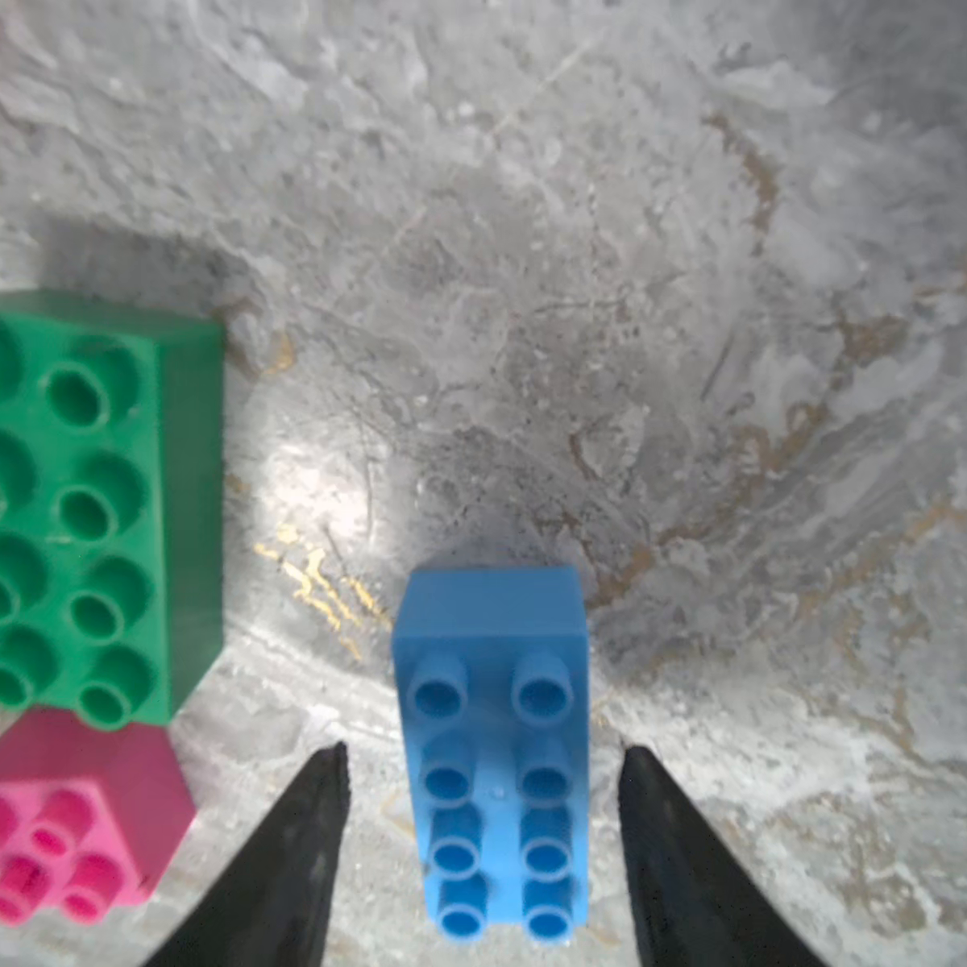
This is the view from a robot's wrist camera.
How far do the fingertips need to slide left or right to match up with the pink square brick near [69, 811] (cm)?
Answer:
7.8 centimetres to the left.
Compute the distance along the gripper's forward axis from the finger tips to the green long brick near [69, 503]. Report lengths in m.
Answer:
About 0.006 metres.
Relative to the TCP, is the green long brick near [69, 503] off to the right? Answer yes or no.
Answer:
No.
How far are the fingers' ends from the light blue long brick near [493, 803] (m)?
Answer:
About 0.005 metres.
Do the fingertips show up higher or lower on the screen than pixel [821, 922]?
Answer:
Higher.
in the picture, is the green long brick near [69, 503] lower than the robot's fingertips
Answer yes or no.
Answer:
No.
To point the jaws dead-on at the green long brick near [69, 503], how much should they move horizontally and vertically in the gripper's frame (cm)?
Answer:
6.1 centimetres to the left, 4.9 centimetres up.
